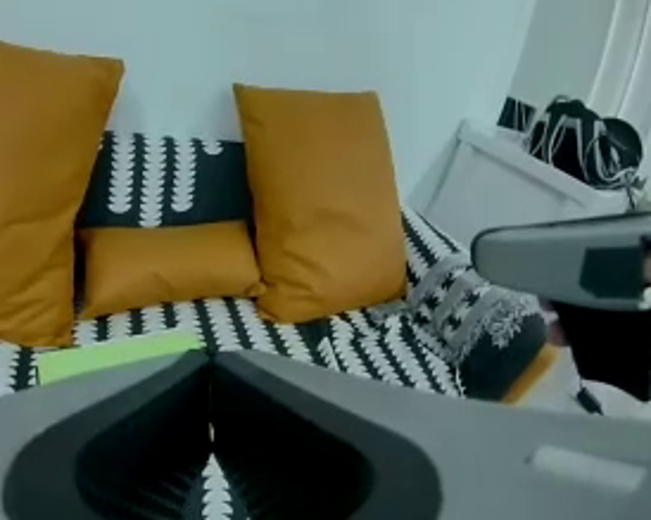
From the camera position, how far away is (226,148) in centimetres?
75.5

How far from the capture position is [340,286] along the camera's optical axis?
78.8 centimetres

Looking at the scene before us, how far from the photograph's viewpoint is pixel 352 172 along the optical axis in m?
0.800

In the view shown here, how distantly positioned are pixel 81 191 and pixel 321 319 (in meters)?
0.545

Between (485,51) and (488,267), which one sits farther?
(485,51)

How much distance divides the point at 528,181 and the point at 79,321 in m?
1.266

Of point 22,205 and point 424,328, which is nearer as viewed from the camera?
point 22,205

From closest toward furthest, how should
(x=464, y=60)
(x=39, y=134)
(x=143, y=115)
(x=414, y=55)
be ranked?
1. (x=39, y=134)
2. (x=143, y=115)
3. (x=414, y=55)
4. (x=464, y=60)

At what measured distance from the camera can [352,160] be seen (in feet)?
2.630

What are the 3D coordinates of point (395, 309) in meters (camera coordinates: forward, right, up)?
(0.907, 0.167, -0.120)

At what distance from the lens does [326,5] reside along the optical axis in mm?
721

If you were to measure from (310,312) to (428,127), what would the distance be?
75.9 cm

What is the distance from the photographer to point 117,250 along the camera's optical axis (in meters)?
0.592

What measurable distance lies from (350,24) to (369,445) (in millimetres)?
939

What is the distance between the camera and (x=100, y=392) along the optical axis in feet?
0.240

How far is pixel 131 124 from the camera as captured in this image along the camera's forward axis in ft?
2.082

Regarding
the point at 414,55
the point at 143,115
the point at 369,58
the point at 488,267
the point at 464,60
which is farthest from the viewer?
the point at 464,60

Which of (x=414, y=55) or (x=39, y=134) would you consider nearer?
(x=39, y=134)

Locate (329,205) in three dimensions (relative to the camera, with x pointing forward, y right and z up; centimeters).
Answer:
(76.6, 1.0, 11.3)

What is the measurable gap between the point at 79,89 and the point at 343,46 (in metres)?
0.642

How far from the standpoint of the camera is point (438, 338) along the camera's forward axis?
87.5cm

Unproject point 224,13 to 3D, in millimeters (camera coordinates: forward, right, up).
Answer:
(605, -182, 506)

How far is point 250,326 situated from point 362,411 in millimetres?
664
